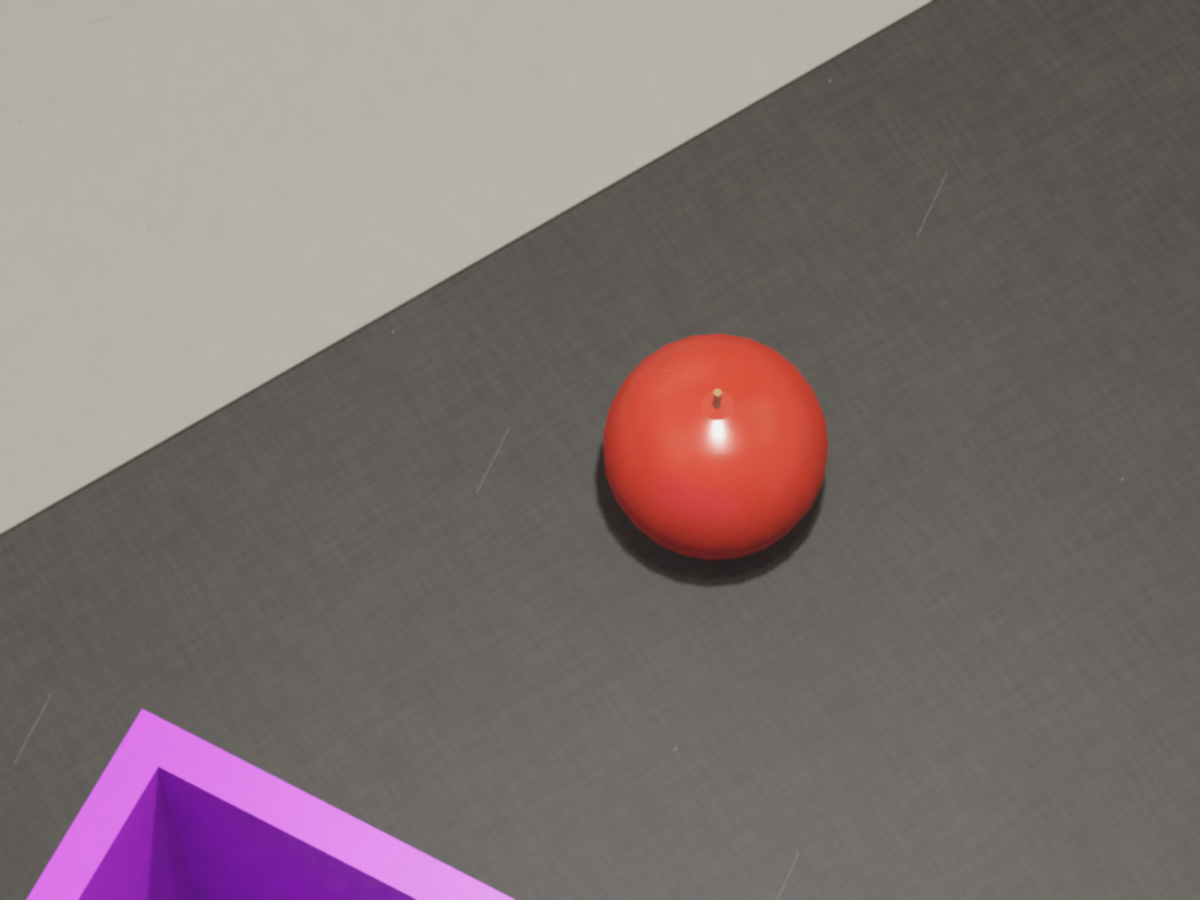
Query: does the point at (202, 460) sit closer to the lens than the point at (406, 858) does
Reply YES or NO.
Result: NO
Query: What's the camera depth reading for the point at (50, 737)? (in feet) Roughly is fine.
Result: 5 ft
Query: At what distance from the camera does the point at (1172, 881) appear? (in feet) Roughly is fine.
Result: 5 ft
Query: What's the range from the camera to the point at (689, 378)? (in feet) Roughly is fine.
Result: 5 ft
Query: Range to the point at (765, 493)? (in feet) Roughly is fine.
Result: 5 ft
